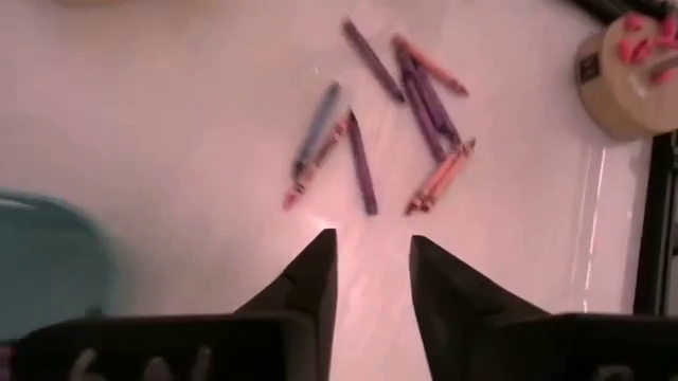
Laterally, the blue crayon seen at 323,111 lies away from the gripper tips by 26 millimetres left.
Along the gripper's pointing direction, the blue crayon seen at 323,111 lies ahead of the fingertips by 200 millimetres.
